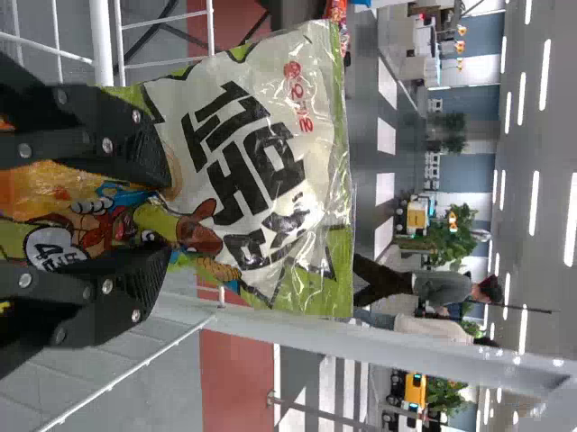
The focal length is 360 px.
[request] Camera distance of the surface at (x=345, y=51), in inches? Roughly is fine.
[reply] 50 in
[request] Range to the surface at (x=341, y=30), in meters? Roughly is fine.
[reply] 1.15 m
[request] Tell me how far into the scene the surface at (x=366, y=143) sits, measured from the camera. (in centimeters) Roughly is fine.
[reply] 528 cm
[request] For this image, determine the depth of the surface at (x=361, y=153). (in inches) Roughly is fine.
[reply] 197 in
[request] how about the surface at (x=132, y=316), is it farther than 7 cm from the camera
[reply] yep
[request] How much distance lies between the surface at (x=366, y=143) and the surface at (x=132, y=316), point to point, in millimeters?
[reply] 5370 mm
